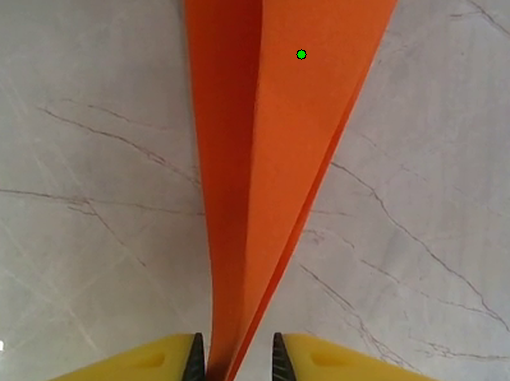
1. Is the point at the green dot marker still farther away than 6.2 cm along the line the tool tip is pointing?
No
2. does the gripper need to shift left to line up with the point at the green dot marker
No
